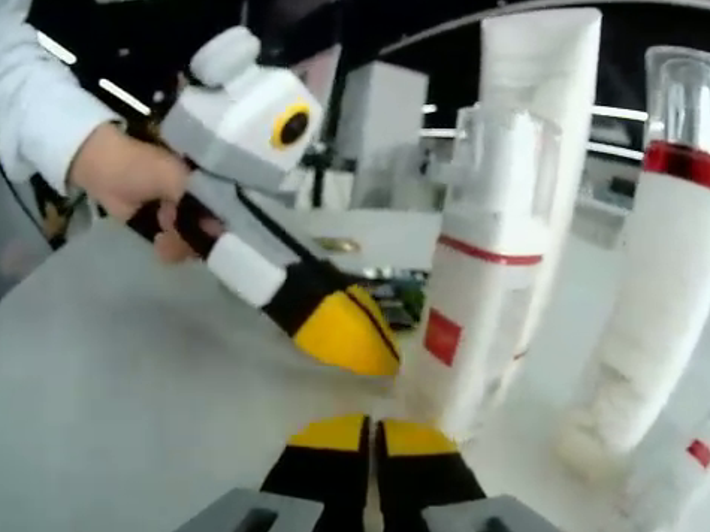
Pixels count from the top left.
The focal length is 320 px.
depth at the surface at 156,428:
98 mm
range the surface at 522,320 to the surface at 459,296:
23 mm
depth at the surface at 471,18:
2572 mm
more distant: the surface at 522,320 or the surface at 196,410:
The surface at 196,410
est. distance the surface at 314,513 to the surface at 471,18:
4001 mm
the surface at 314,513 z distance from camera:
51 mm
camera range to the surface at 369,301:
166 mm
depth of the surface at 459,296:
90 mm
